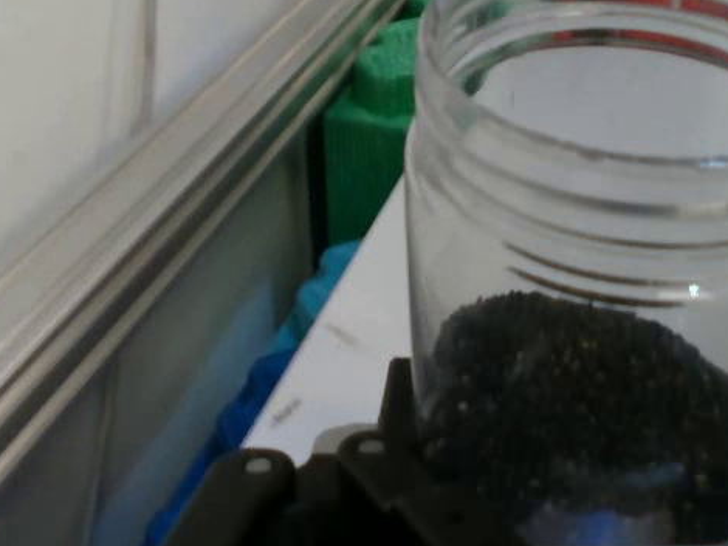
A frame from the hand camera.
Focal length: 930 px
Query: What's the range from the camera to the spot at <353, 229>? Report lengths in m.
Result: approximately 0.876 m
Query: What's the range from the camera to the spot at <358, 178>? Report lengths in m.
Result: approximately 0.833 m
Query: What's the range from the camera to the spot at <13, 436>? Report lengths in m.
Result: approximately 0.463 m
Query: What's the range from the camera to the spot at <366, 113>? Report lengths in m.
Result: approximately 0.799 m
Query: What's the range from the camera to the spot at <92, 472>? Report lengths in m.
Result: approximately 0.685 m
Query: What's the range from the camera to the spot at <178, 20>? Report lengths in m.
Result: approximately 0.676 m
